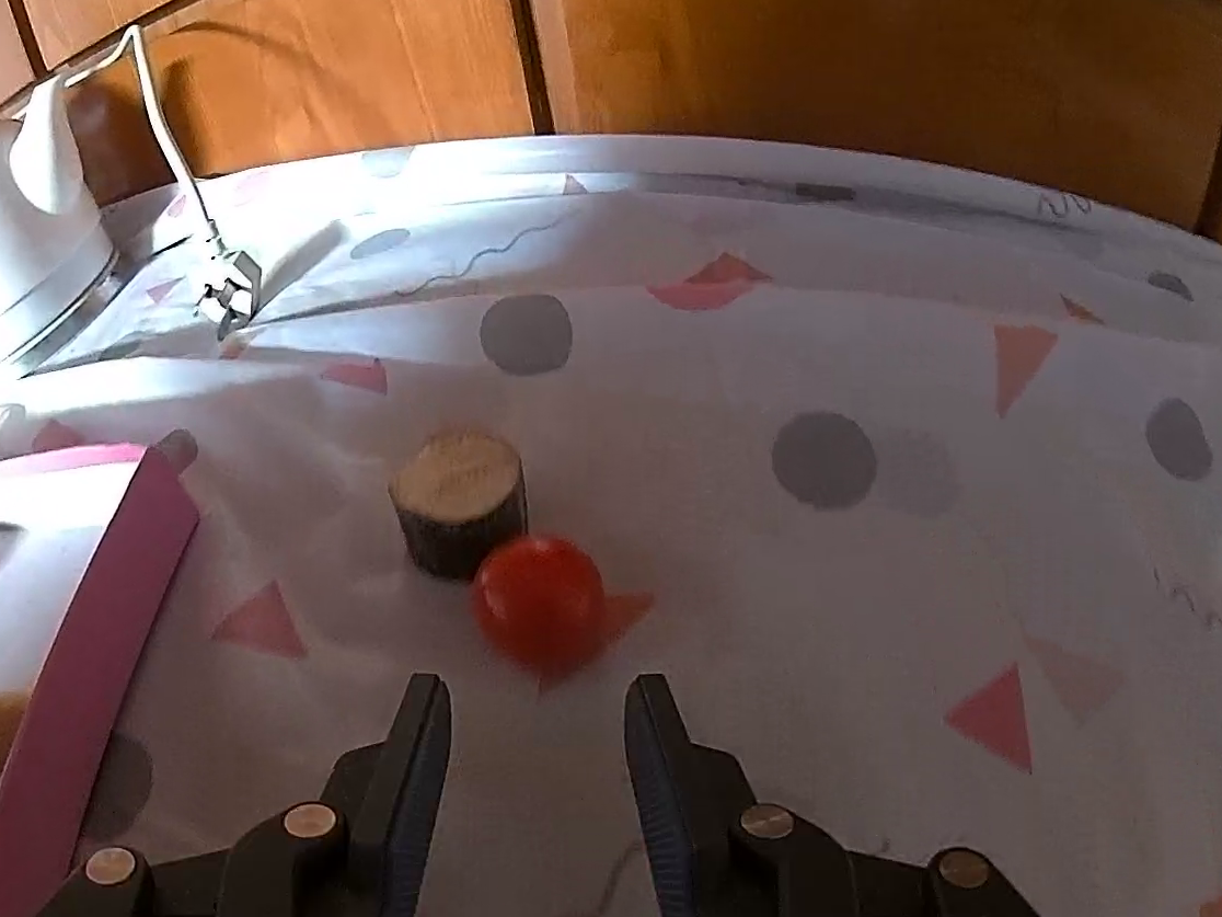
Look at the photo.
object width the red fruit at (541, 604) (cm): 2.9
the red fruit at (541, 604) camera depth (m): 0.143
